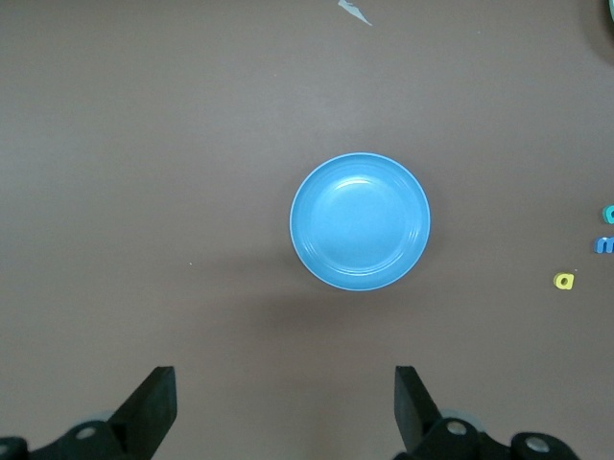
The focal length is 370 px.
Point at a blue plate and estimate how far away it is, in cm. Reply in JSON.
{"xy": [359, 215], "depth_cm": 54.1}
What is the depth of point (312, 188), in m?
0.53
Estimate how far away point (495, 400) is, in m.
0.59
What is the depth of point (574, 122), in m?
0.52
